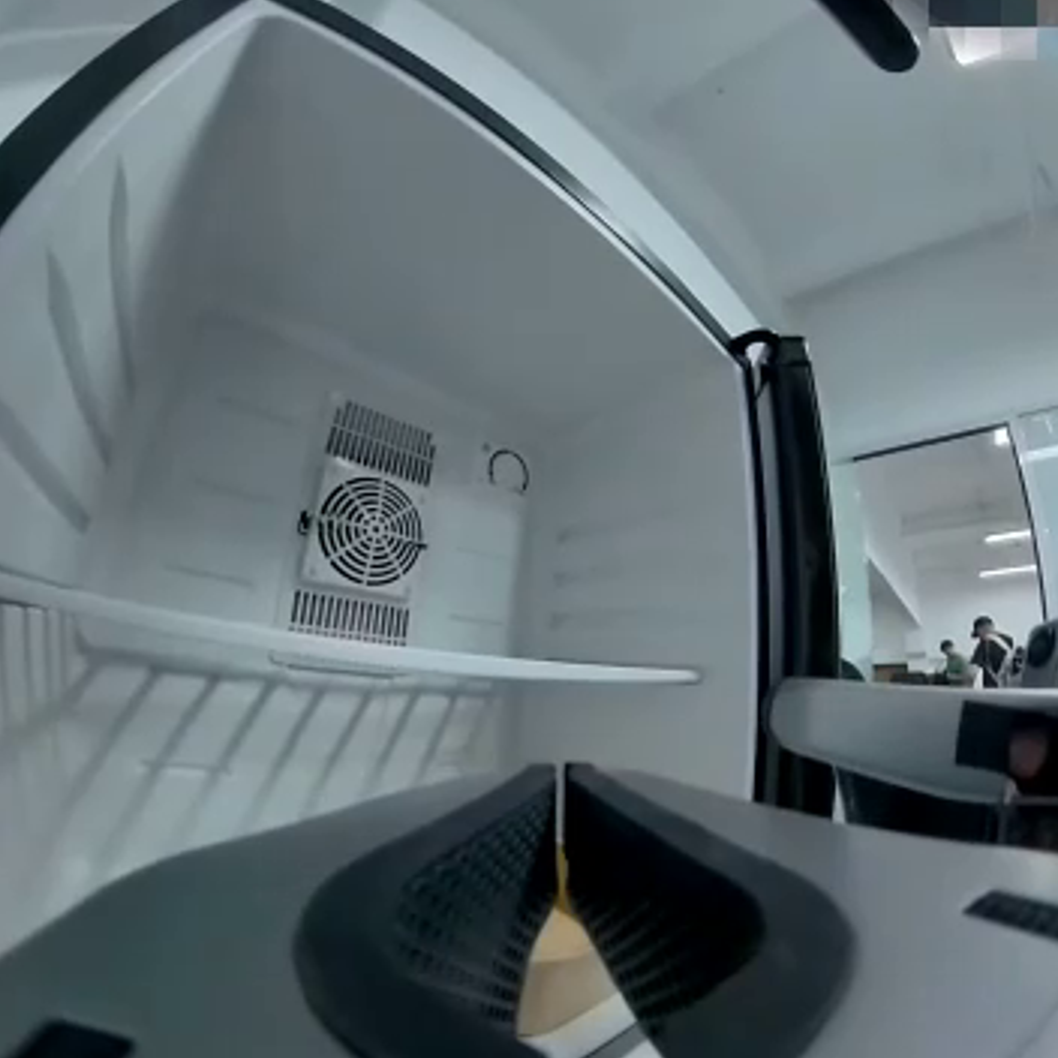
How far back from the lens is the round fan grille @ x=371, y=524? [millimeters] 326mm
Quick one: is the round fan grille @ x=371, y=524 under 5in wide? Yes
